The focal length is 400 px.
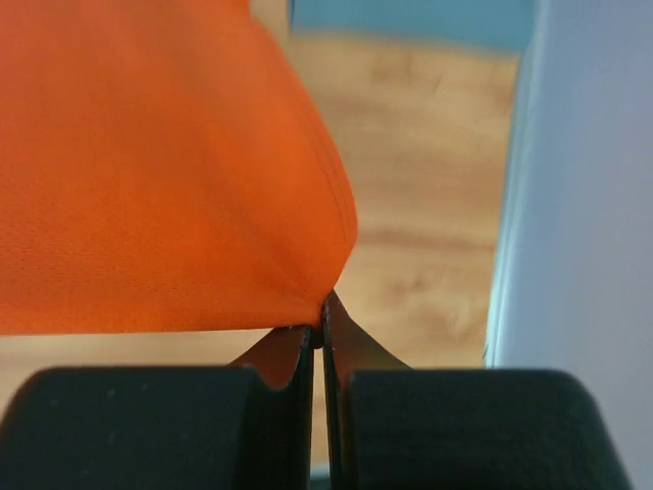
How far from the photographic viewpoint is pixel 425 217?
457mm

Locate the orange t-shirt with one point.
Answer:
(153, 174)

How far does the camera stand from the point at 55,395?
33 mm

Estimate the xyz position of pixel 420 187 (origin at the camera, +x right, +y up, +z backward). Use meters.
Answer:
(0.113, 0.064, -0.452)

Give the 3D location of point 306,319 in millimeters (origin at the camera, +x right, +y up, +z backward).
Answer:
(-4, -21, -109)

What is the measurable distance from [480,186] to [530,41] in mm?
190

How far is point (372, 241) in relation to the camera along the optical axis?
438 mm

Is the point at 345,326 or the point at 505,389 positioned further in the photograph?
the point at 345,326

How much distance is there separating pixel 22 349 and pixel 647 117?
1.997 feet

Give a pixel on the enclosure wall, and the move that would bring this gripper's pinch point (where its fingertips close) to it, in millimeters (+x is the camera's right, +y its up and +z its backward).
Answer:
(582, 184), offset (285, 85, -277)

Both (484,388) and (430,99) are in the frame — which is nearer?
(484,388)

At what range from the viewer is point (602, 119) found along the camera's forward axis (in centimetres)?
40.7

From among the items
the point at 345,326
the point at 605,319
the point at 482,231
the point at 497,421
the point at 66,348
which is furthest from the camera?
the point at 482,231

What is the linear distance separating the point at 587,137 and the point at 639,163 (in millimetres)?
65

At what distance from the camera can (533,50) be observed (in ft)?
1.581

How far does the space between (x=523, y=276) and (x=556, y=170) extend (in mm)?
132

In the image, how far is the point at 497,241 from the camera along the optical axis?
49.1 cm

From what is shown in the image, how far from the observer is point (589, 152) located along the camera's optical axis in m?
0.419

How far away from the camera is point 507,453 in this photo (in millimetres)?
30
